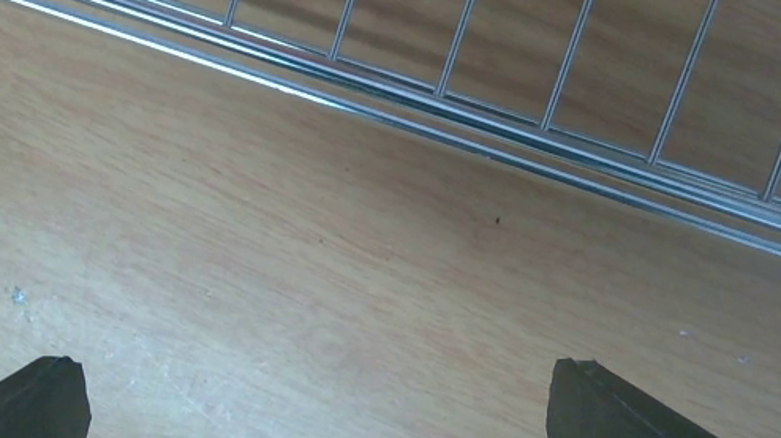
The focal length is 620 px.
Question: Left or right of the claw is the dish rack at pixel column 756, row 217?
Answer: right

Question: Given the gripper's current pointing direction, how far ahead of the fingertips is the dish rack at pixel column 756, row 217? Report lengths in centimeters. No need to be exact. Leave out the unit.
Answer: 9

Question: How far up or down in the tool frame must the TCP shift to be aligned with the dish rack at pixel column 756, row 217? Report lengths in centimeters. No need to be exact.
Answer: 2 down

